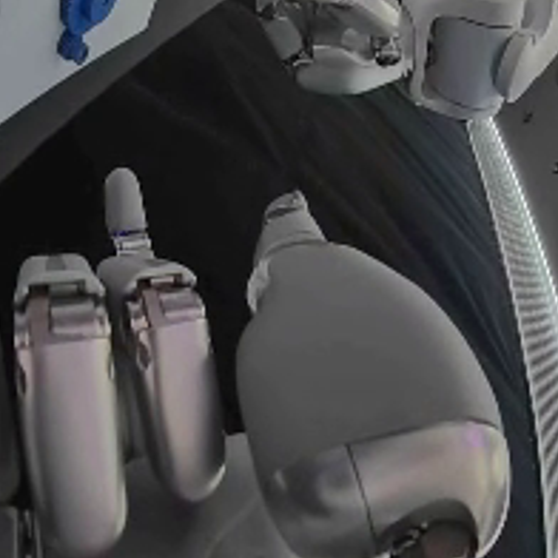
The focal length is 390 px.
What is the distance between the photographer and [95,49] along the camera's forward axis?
0.971ft

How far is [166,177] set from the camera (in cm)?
83.3

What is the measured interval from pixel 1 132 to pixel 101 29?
11.9 centimetres

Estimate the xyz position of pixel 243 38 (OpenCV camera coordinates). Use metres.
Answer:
(-0.118, -0.695, 1.269)

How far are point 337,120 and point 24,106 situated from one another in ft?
4.41

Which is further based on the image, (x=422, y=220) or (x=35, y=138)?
(x=422, y=220)

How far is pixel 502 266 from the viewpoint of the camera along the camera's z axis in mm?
2001

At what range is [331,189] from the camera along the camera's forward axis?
1.23 meters

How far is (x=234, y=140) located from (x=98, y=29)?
30.05 inches

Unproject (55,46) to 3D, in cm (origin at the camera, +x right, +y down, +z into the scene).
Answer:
(-16.6, -13.8, 23.3)

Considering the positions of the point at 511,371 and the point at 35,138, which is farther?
the point at 511,371

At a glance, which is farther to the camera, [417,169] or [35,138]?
[417,169]

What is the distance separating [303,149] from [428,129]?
1287 millimetres

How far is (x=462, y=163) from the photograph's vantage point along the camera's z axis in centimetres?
230.9

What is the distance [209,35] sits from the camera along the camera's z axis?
1.14 m

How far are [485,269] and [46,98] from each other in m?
1.99

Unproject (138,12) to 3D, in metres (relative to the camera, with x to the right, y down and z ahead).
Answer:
(-0.142, -0.219, 0.337)

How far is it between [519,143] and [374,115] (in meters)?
1.40

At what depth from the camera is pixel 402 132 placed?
1.85 meters

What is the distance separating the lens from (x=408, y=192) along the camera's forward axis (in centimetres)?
159.8

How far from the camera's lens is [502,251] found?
2.05 m
